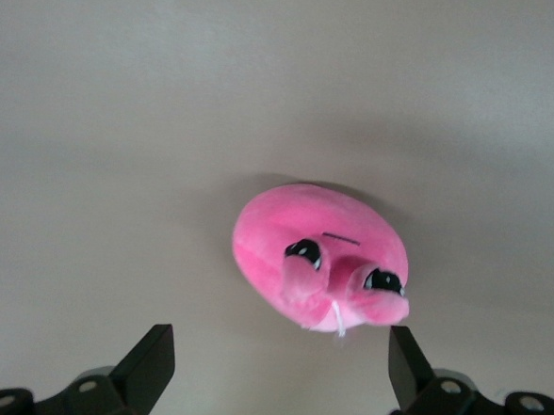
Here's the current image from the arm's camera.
lateral correction for the toy located at (319, 256): 0.02 m right.
TCP to the toy located at (319, 256) along tool axis: 0.14 m.
Aim at the toy located at (319, 256) image vertical direction: Up.
